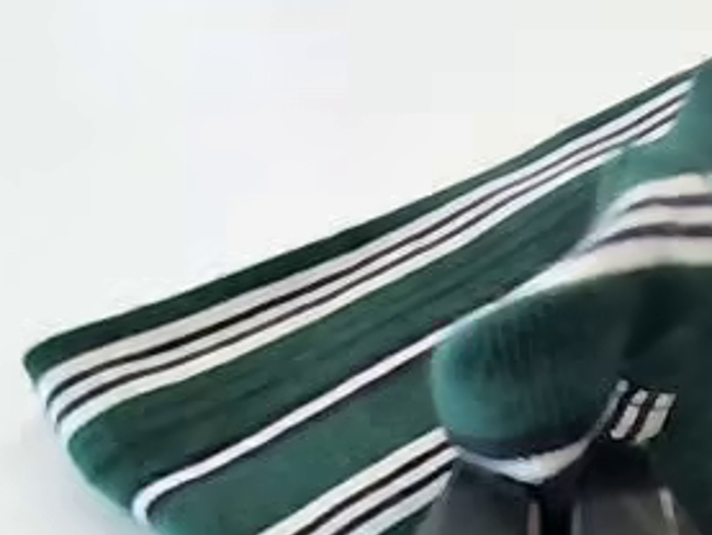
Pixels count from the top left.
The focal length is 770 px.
range to point column 564, row 443 (inches): 3
closer one (point column 438, row 523, point column 217, row 441): point column 438, row 523
point column 317, row 176 depth estimate (inches): 7
point column 55, row 420 depth value (inches): 5
point column 564, row 443 distance from point column 55, row 420 (inches): 3
point column 217, row 441 distance from point column 438, row 523 (inches): 2
